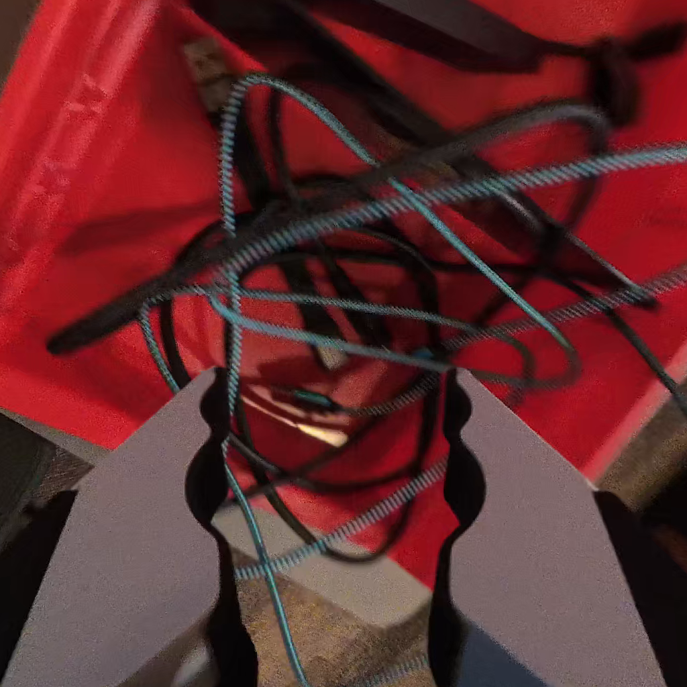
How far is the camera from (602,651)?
0.203 ft

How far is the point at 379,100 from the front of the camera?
0.174m

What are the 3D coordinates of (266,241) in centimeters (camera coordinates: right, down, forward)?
(-2.1, -2.5, 15.2)

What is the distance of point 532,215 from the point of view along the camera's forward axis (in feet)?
0.589

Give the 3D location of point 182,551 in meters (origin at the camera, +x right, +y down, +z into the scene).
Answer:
(-0.024, 0.032, 0.077)

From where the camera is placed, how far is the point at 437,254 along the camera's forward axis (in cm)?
26.8

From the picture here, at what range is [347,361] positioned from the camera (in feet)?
0.885

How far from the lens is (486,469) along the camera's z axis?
0.311 feet

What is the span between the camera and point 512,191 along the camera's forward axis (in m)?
0.171

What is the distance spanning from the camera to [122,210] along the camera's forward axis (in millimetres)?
224

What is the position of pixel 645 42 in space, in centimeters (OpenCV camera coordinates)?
(13.6, -13.1, 26.8)

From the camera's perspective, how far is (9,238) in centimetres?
15.2

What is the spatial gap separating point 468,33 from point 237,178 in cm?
10.0
